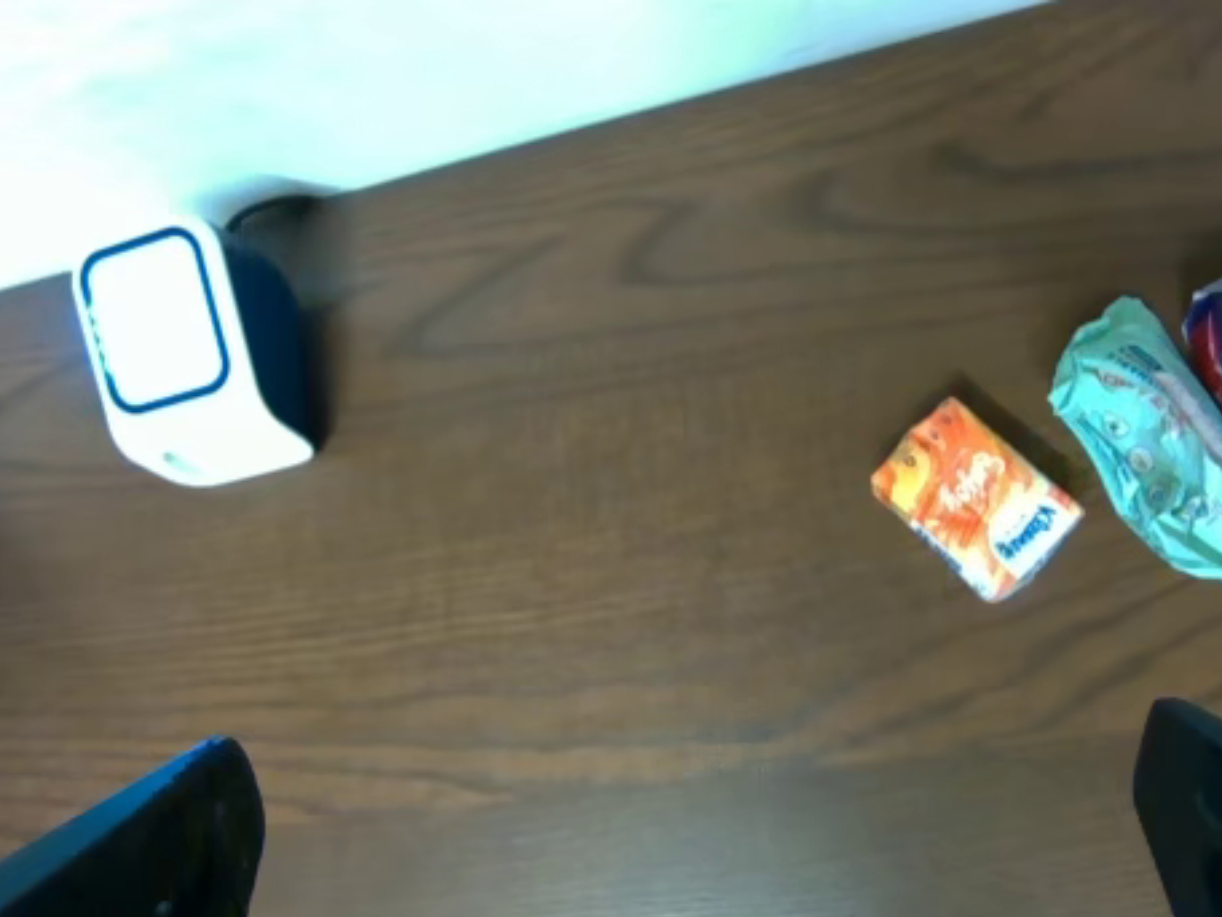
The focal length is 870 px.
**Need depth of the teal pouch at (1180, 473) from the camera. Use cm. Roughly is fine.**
~34 cm.

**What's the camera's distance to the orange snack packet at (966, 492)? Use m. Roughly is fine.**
~0.36 m.

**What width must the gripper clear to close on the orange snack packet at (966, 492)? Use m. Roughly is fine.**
~0.05 m.

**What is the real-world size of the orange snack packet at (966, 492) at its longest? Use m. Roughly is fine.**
~0.08 m.

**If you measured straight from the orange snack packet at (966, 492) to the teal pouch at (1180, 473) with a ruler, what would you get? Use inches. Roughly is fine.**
~3 in.

